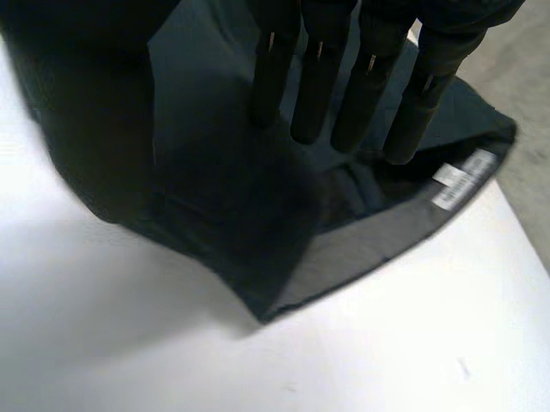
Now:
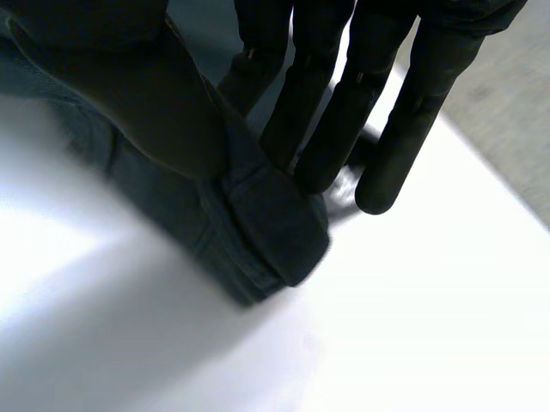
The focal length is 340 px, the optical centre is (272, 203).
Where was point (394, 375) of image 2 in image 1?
[333, 397]
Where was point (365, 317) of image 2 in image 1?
[323, 326]
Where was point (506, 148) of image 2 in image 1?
out of view
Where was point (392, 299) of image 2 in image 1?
[360, 321]
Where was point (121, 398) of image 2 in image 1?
[28, 300]
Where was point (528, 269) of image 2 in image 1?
[535, 354]
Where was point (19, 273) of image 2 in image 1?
out of view
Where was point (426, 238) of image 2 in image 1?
[424, 277]
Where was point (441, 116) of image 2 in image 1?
hidden
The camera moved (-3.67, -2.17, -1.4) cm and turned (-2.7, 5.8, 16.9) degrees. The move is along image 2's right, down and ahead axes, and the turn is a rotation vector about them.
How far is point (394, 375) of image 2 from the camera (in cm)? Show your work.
Same point in image 1: (333, 397)
Lens distortion: small
Corrected for the turn = (333, 397) rotated by (2.7, -5.8, -16.9) degrees = (346, 353)
Disparity in x = 346 - 394 = -48 px
Pixels from centre = 346 - 272 = 74 px
Depth = (focal length * move right - pixels from centre * move ahead) / disparity = (340 * (-3.67) - 74 * (-1.4)) / (-48) = (-1247.8 - (-103.6)) / (-48) = -1144.2 / (-48) = 23.8 cm
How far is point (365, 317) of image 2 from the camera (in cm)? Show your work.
Same point in image 1: (323, 326)
Lens distortion: small
Corrected for the turn = (323, 326) rotated by (2.7, -5.8, -16.9) degrees = (318, 292)
Disparity in x = 318 - 365 = -47 px
Pixels from centre = 318 - 272 = 46 px
Depth = (focal length * move right - pixels from centre * move ahead) / disparity = (340 * (-3.67) - 46 * (-1.4)) / (-47) = (-1247.8 - (-64.4)) / (-47) = -1183.4 / (-47) = 25.2 cm
